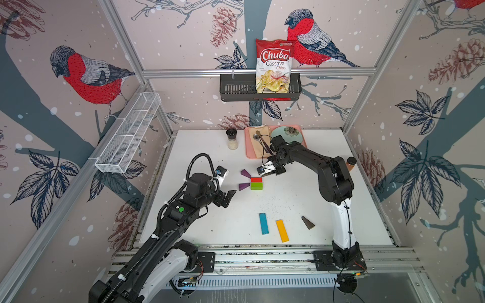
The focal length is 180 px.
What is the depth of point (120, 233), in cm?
80.4
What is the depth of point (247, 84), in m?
0.96
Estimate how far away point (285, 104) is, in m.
1.14
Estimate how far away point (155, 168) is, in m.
1.10
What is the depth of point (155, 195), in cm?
95.4
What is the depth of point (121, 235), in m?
0.80
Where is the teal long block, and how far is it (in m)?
(264, 229), 0.825 m
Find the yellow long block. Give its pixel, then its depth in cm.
(283, 233), 81.6 cm
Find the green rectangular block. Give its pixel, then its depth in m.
(254, 186), 0.960 m
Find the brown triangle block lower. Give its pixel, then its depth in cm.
(309, 225), 82.3 cm
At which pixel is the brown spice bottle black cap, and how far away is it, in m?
(350, 160), 0.954 m
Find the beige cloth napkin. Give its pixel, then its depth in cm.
(259, 151), 110.7 cm
